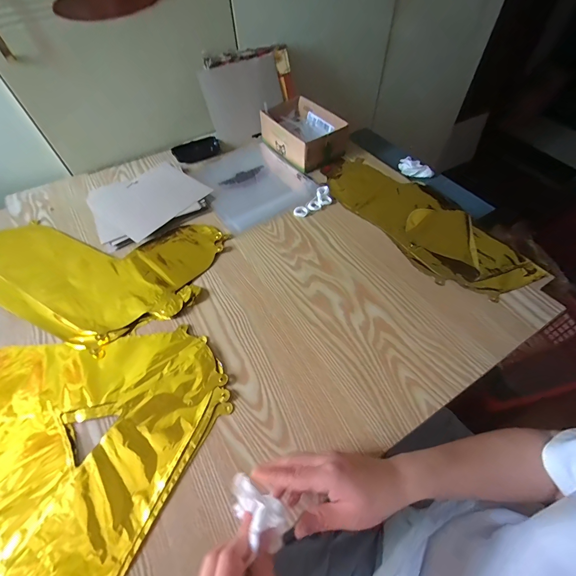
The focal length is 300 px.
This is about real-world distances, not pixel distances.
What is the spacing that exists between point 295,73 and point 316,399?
1188 mm

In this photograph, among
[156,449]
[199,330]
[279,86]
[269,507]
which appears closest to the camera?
[269,507]

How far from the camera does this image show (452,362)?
41.5cm

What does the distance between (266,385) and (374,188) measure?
1.570 ft

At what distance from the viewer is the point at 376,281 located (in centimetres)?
50.0

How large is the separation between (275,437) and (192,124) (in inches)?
27.71

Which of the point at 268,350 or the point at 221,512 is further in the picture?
the point at 268,350

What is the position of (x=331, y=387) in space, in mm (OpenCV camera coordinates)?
(58, 134, 399)

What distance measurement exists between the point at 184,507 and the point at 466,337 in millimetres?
427

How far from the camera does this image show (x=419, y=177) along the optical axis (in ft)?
2.27

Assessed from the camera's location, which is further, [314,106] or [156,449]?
[314,106]

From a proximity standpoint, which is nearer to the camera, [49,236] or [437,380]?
[437,380]

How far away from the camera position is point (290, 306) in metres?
0.47

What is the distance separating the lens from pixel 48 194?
2.187 ft

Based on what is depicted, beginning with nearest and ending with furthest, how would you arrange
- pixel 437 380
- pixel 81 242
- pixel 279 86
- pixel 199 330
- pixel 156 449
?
pixel 156 449, pixel 437 380, pixel 199 330, pixel 81 242, pixel 279 86

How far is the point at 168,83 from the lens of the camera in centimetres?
65.0

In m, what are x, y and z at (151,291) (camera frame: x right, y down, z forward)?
(-0.227, 0.005, 0.494)

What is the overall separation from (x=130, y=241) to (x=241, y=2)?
0.94 metres

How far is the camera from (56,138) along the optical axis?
640mm

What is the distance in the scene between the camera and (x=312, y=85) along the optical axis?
3.687ft

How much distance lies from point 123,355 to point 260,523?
302 mm

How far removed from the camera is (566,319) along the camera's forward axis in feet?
2.68

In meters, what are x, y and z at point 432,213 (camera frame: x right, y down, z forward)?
(0.279, -0.144, 0.576)
